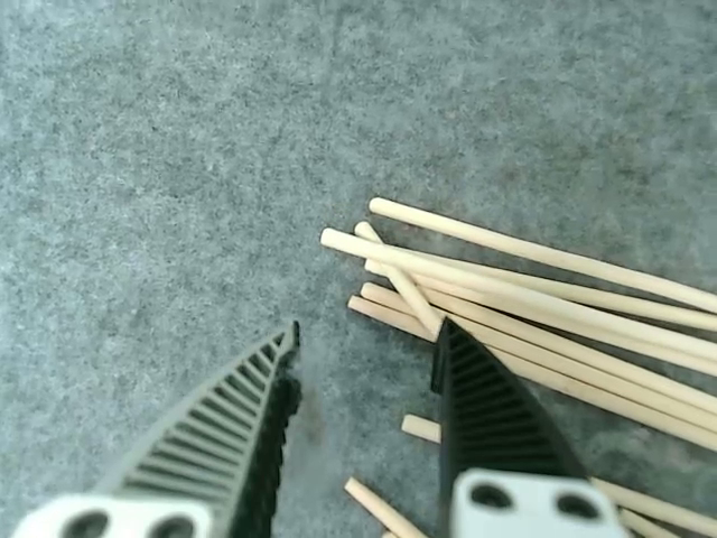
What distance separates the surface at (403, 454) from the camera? Approx. 6.1 inches.
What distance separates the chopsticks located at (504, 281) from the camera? Approx. 5.8 inches.
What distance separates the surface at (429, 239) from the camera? Approx. 6.1 inches.
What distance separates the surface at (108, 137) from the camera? Approx. 6.3 inches.
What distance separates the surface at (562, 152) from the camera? Approx. 6.3 inches.
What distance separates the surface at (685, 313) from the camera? Approx. 5.8 inches.
